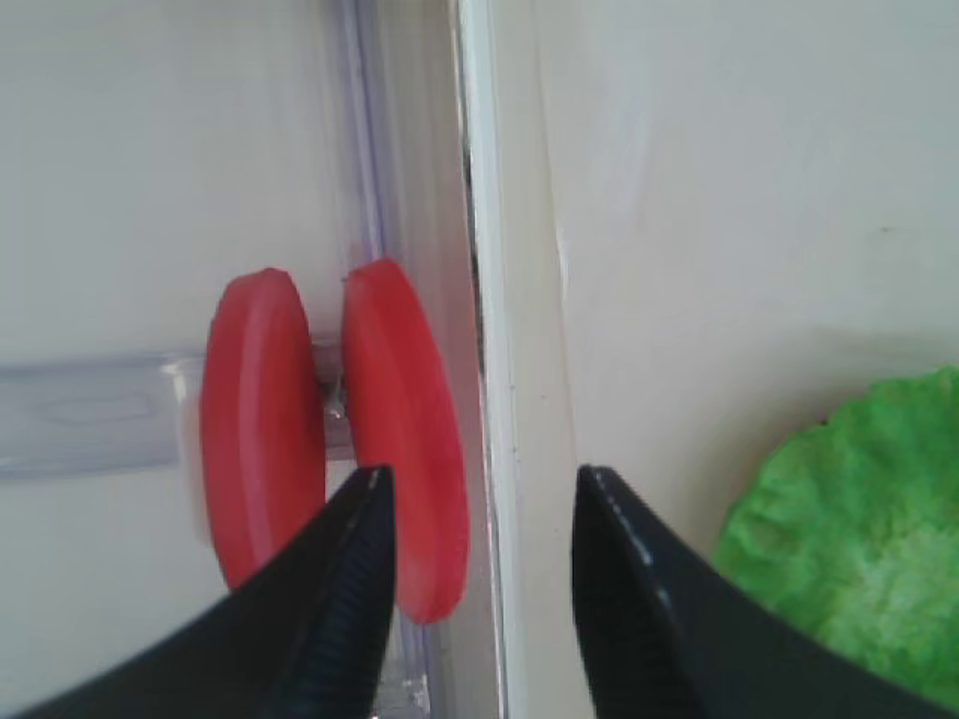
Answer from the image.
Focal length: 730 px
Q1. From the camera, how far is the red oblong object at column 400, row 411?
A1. 14.0 cm

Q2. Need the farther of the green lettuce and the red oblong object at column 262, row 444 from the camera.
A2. the green lettuce

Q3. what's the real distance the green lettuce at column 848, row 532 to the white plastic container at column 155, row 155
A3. 21.9 cm

